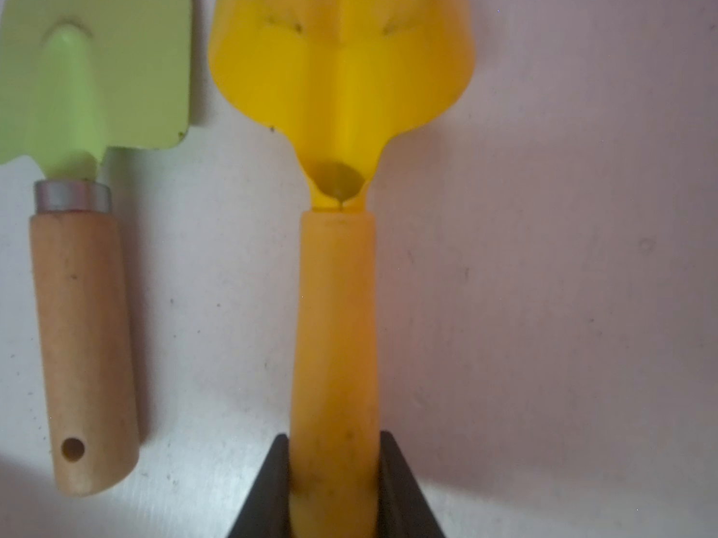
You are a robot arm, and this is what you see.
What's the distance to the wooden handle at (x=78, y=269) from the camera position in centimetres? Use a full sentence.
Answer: The camera sees the wooden handle at (x=78, y=269) at a depth of 9.4 centimetres.
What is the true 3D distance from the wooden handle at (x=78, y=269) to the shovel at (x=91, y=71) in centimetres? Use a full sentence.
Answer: The Euclidean distance from the wooden handle at (x=78, y=269) to the shovel at (x=91, y=71) measures 5.6 centimetres.
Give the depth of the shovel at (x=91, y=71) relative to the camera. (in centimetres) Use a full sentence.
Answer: The depth of the shovel at (x=91, y=71) is 9.8 centimetres.
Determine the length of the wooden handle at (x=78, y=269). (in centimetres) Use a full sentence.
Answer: The length of the wooden handle at (x=78, y=269) is about 7.9 centimetres.
